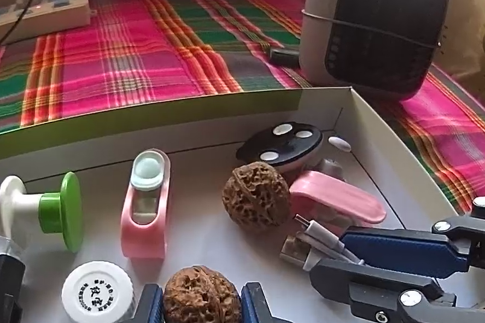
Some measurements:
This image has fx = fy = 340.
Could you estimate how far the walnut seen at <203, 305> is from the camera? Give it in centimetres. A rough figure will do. 10 centimetres
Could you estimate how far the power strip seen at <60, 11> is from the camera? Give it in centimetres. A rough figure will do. 28 centimetres
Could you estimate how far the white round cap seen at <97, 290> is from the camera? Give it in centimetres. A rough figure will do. 11 centimetres
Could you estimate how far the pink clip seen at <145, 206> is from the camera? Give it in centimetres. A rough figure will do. 14 centimetres
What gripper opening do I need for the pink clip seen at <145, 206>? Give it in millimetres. 18 millimetres
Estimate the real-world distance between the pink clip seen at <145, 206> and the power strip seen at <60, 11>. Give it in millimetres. 277 millimetres
